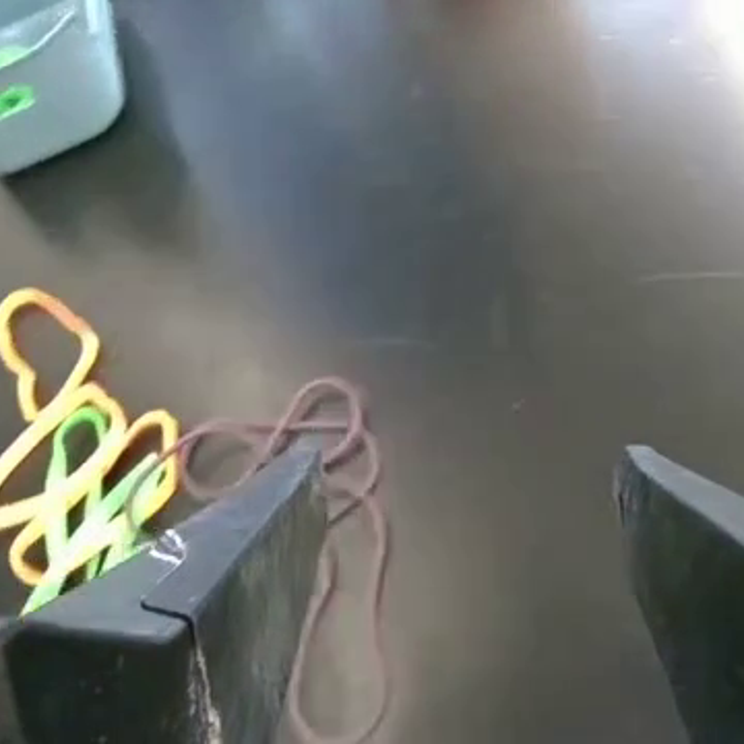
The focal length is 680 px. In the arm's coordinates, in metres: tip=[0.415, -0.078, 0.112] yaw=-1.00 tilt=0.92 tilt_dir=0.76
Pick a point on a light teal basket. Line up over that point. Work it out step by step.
Light teal basket: at (1, 69)
Going straight down, the gripper lands at: (548, 618)
Gap right in the picture ≈ -0.215 m
Gap up in the picture ≈ 0.230 m
Picture right, in the arm's axes = (cos(yaw), sin(yaw)) = (cos(-1.00), sin(-1.00)) = (0.540, -0.841)
Picture up, in the arm's axes = (-sin(yaw), cos(yaw)) = (0.841, 0.540)
Move = gap right · picture right + gap up · picture up = -0.215 · (0.540, -0.841) + 0.230 · (0.841, 0.540) = (0.077, 0.305) m
New position = tip + move = (0.415, -0.078) + (0.077, 0.305) = (0.492, 0.227) m
Distance to move = √(0.077² + 0.305²) = 0.315 m
Lined up before the move (within 0.02 m)? 0.315 ≥ 0.02, so no
